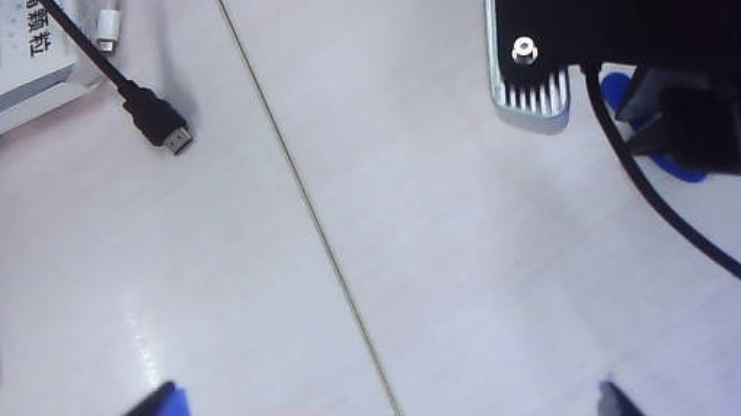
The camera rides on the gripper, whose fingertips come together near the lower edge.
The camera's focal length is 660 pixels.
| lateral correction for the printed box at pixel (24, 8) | Left |
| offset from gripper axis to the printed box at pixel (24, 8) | Left by 0.241 m, down by 0.040 m |
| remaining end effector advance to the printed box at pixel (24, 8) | 0.307 m |
